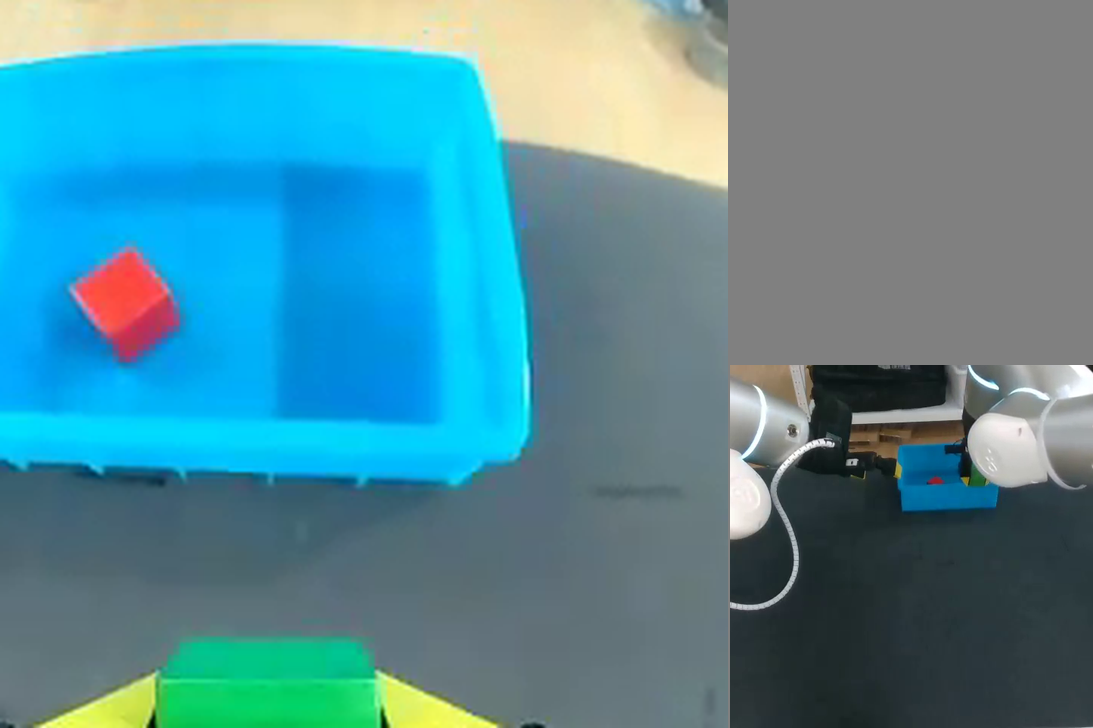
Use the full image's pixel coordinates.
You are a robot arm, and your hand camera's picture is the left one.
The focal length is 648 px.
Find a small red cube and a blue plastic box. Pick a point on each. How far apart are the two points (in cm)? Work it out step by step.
Small red cube: pixel (120, 296), depth ≈ 23.7 cm
Blue plastic box: pixel (190, 428), depth ≈ 18.3 cm
Gap in the image plane ≈ 6.4 cm
Depth gap = 23.7 − 18.3 = 5.4 cm
Straight-line distance = √(gap in the image plane² + depth gap²) = √(6.4² + 5.4²) = 8.4 cm
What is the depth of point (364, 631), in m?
0.237
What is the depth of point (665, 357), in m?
0.266
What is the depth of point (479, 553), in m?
0.244
